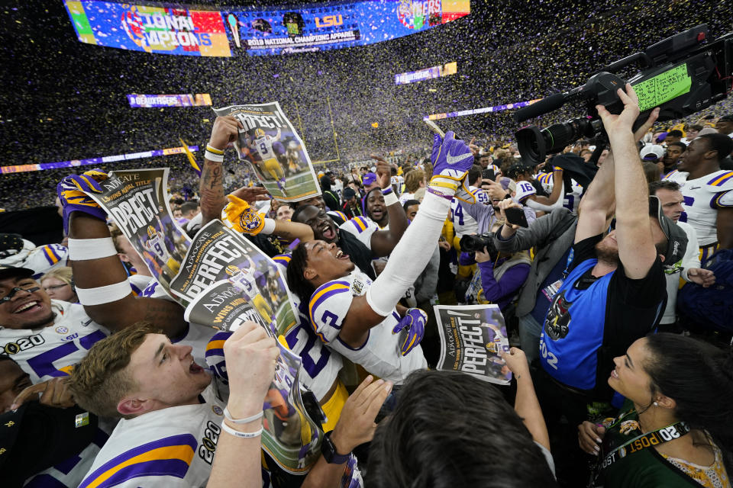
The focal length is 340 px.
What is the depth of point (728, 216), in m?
1.532
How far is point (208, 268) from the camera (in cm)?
78.4
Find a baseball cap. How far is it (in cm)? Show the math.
Pixel: (670, 232)
Endpoints: (653, 196), (679, 259)
Size in pixels = sqrt((679 - 653)^2 + (259 - 196)^2) = 68 px
Real size ≈ 22.1 cm
Depth = focal length * real size / size in pixels = 340 * 22.1 / 68 = 110.5 cm
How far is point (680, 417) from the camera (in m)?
0.728
